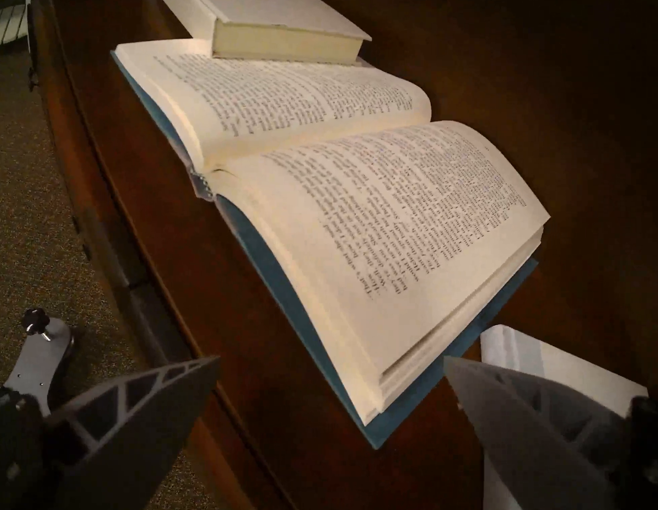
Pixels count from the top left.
Which is closer: the spot at 201,329, the spot at 654,287? The spot at 201,329.
Please tell me the depth of the spot at 587,277 as seen from the camera. 0.259 m.
How far is the spot at 438,79 away from the spot at 201,329? 0.304 m.
Estimate the distance from the camera to the spot at 438,79. 0.305 m.
I'm trying to tell which is farther from the camera, the spot at 613,310 or the spot at 381,207. The spot at 613,310.
How far is the spot at 611,129 from where the picture was taken? 0.212 m.
The spot at 613,310 from the spot at 587,277, distance? 0.037 m.
Taking depth into account, what's the distance between the spot at 381,207 and the spot at 654,287? 0.244 m.
